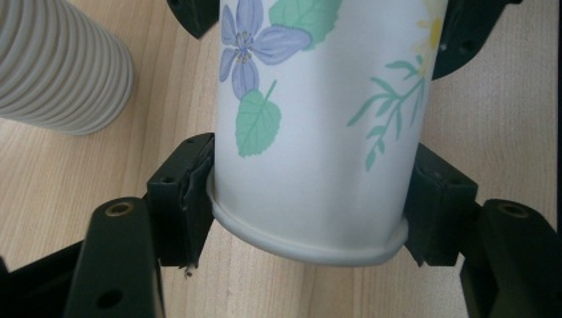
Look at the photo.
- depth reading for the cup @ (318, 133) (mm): 58
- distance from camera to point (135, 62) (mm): 187
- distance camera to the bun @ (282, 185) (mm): No bun in this image.
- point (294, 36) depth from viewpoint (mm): 55
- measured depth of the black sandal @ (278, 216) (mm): Not visible.
